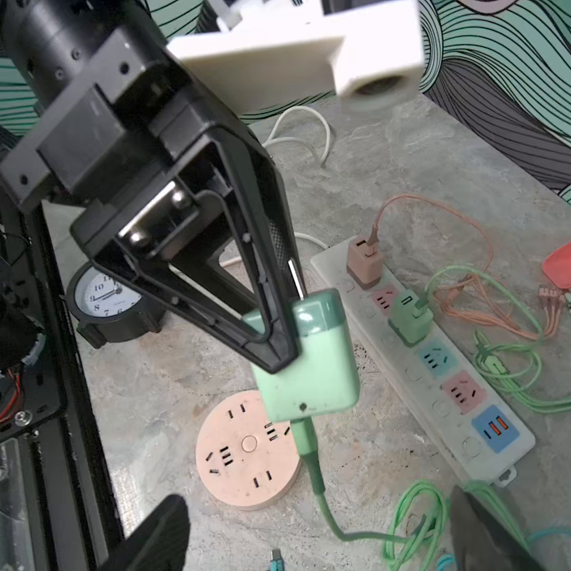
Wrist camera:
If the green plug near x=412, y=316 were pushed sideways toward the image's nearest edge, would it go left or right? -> right
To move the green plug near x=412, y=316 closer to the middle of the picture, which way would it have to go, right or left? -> left
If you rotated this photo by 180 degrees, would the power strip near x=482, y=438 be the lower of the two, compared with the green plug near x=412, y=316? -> no
